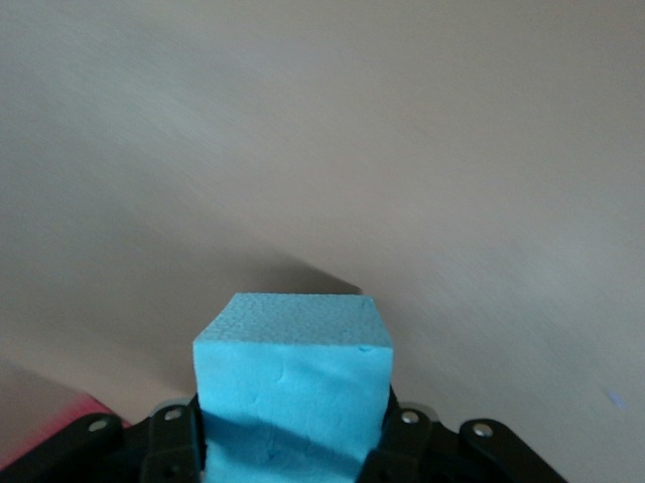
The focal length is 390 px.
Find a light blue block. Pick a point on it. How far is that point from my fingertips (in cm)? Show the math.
Where the fingertips would meet: at (301, 393), depth ≈ 16.4 cm
Light blue block: at (294, 367), depth ≈ 11.5 cm
Forward = object depth − fingertip depth = 11.5 − 16.4 = -4.9 cm
Right of the fingertips ≈ 0.1 cm
Down from the fingertips ≈ -2.6 cm
Total distance = √(forward² + right² + down²) = √((-4.9)² + 0.1² + (-2.6)²) = 5.5 cm
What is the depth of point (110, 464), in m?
0.102
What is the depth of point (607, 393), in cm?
18.4
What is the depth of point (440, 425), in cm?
11.9
